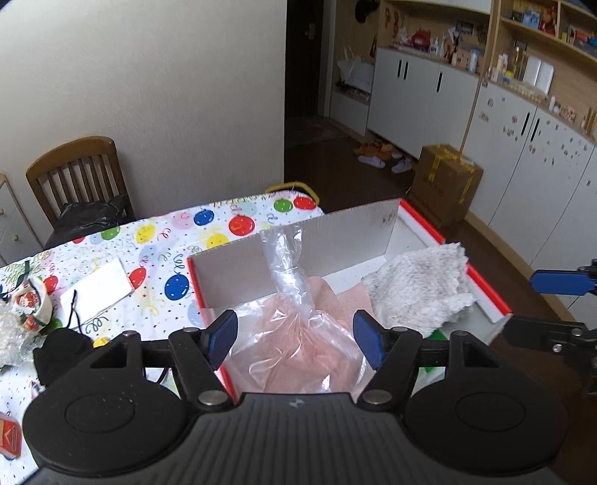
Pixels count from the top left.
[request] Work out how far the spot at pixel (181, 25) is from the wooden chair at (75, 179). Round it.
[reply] About 73 cm.
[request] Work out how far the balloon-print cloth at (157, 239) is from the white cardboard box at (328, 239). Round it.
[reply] About 29 cm.
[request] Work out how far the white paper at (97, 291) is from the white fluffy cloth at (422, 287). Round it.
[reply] About 46 cm.
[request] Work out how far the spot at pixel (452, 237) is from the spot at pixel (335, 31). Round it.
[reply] About 228 cm.
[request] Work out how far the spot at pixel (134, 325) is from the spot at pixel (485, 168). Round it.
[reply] About 193 cm.
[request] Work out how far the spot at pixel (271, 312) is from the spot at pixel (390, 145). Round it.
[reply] About 244 cm.
